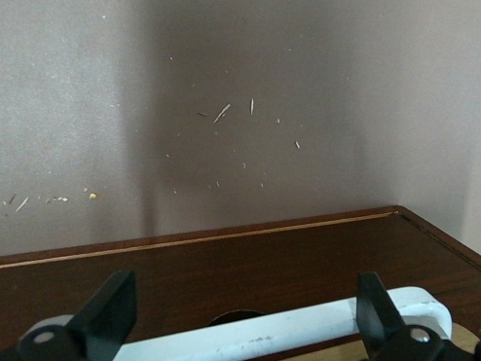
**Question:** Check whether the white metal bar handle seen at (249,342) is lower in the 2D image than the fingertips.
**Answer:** Yes.

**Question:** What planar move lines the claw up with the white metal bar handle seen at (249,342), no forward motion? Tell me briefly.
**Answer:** Adjust 0.003 meters right and 0.004 meters down.

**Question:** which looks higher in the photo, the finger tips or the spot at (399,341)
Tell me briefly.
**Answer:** The finger tips are higher in the photo.

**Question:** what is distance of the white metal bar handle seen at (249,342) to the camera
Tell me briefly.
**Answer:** I'd estimate 0.132 meters.

